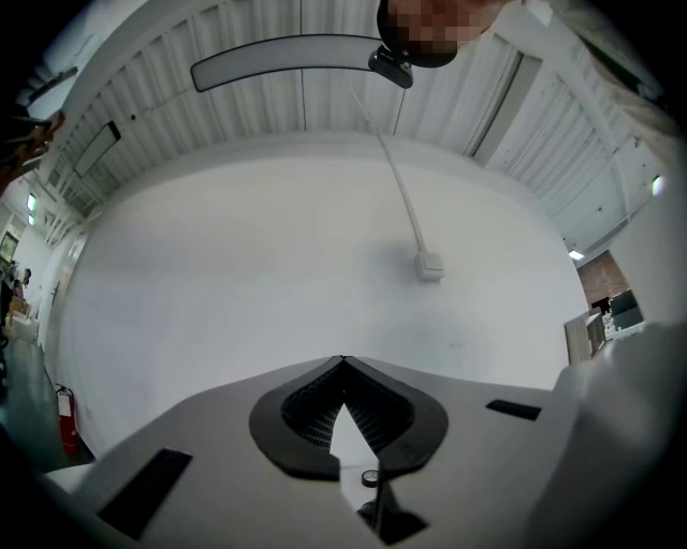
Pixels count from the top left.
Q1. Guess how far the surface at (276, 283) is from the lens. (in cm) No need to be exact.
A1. Depth: 48 cm.

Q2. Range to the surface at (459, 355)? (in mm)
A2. It's roughly 416 mm from the lens.

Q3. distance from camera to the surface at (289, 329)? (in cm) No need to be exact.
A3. Estimated at 43 cm.

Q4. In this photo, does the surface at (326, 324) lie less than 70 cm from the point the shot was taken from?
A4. Yes.

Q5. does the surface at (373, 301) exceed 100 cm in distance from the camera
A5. No.

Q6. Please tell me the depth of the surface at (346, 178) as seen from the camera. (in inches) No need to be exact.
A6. That's 28 in.

